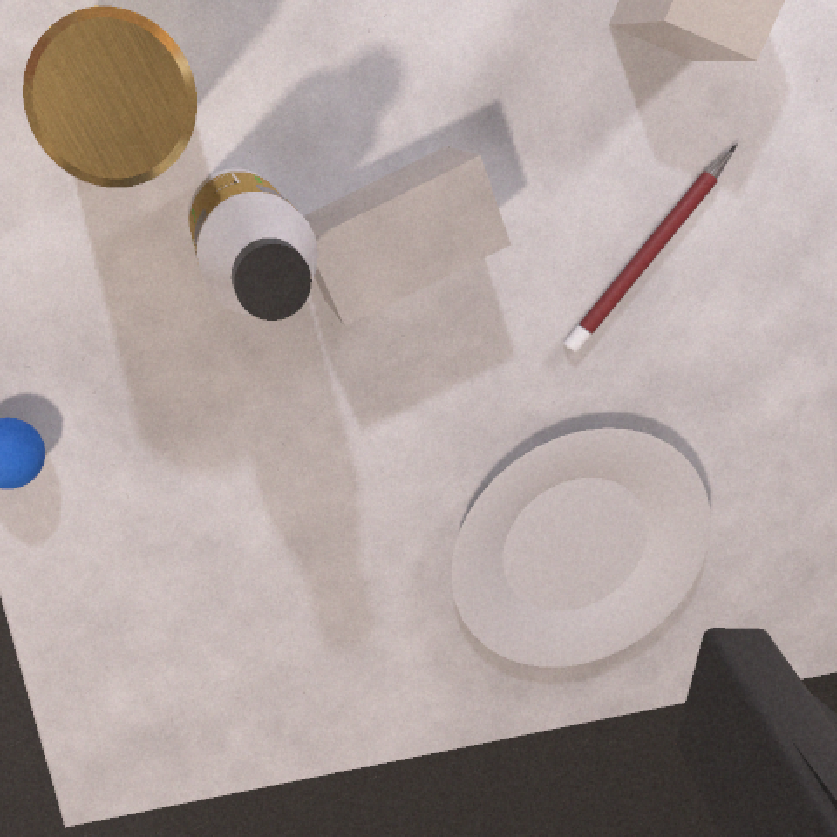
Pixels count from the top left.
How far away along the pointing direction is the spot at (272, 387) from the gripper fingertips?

39.8 centimeters

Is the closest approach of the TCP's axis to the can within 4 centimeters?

no

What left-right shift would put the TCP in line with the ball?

15.6 centimeters left

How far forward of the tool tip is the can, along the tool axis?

27.3 centimeters

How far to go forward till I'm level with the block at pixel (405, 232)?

36.0 centimeters

